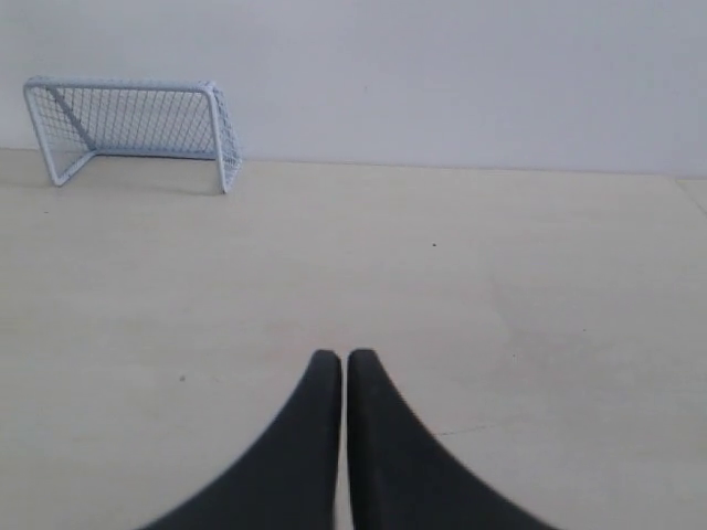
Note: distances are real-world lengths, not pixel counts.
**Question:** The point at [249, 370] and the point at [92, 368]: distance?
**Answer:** 12cm.

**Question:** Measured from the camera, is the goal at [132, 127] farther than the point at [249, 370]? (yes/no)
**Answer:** Yes.

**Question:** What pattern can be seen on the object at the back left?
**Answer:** A criss-cross mesh

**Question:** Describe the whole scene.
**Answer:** A wide, pale beige surface fills most of the view, bare apart from a few small dark specks and faint marks. A small white-framed goal with a net stands near the back left, in front of a plain pale wall. Two dark gripper fingers point into the view from the bottom centre.

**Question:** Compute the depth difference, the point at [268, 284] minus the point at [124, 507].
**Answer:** 17cm.

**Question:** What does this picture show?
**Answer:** A small white goal with a net stands at the far left of a pale, mostly empty surface, with dark gripper fingers reaching in from the bottom.

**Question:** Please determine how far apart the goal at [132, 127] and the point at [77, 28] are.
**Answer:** 12cm.

